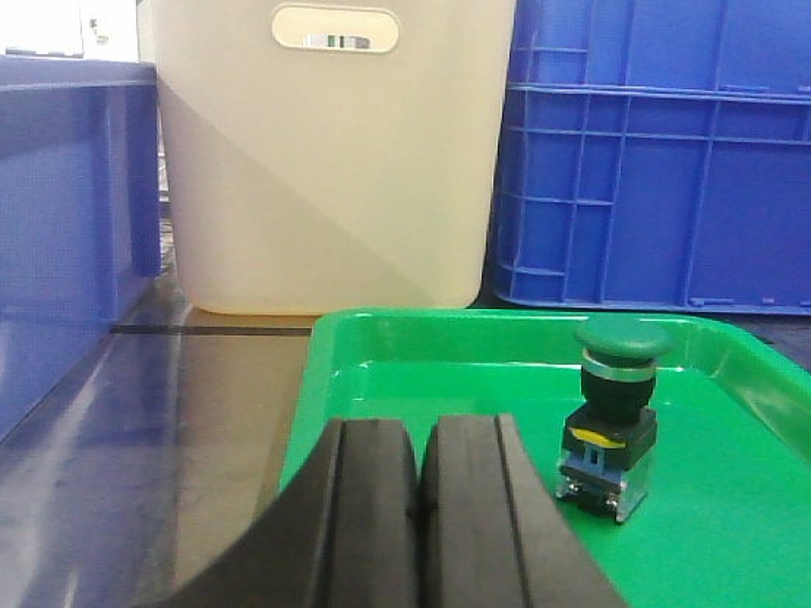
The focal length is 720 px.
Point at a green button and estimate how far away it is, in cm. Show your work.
Pixel: (621, 336)
Endpoints: (577, 329), (672, 343)
Size in pixels = sqrt((672 - 577)^2 + (343 - 329)^2) = 96 px
Real size: about 3.6 cm
Distance from the camera = focal length * real size / size in pixels = 720 * 3.6 / 96 = 27.0 cm
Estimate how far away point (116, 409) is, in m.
0.371
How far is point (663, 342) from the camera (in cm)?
28.2
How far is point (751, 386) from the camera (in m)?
0.403
